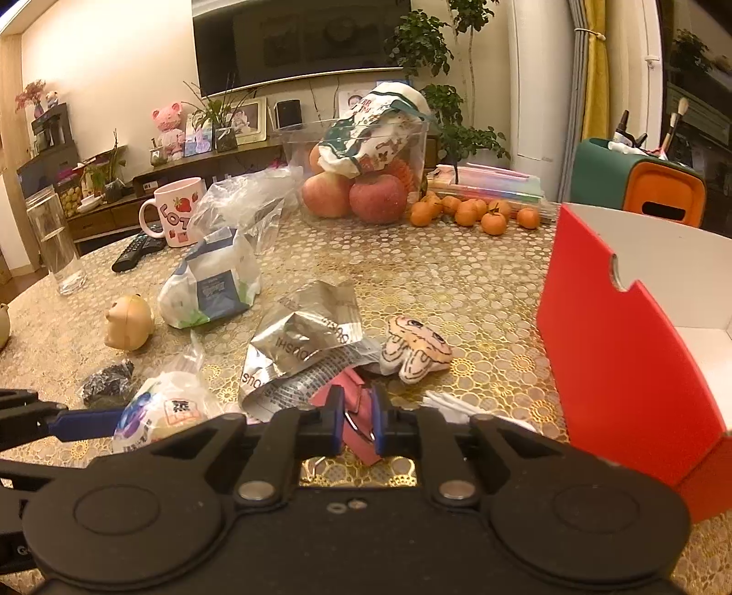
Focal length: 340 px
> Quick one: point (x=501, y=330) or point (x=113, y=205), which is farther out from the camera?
point (x=113, y=205)
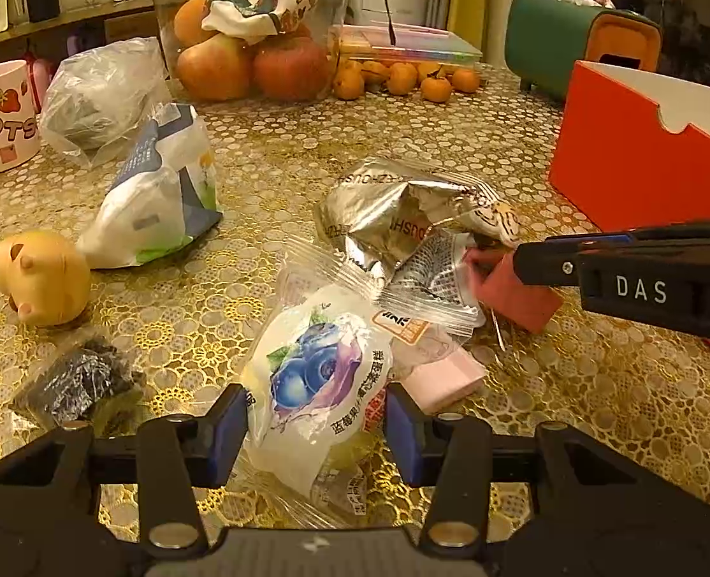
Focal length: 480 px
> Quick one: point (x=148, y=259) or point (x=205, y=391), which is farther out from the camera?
point (x=148, y=259)
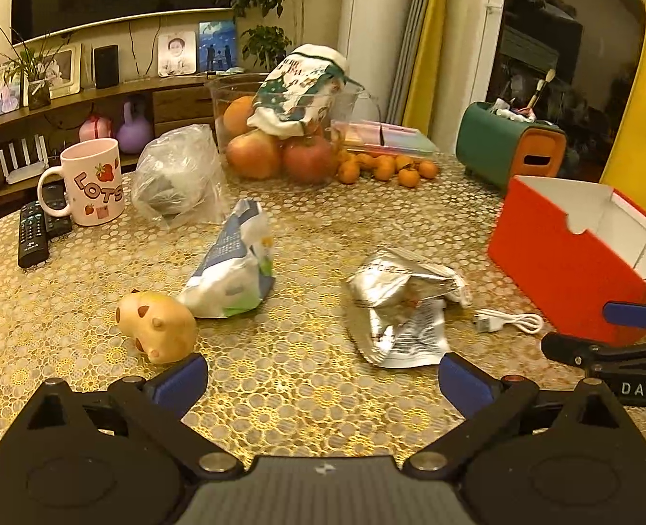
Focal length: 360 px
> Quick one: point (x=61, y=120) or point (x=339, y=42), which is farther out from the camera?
point (x=339, y=42)
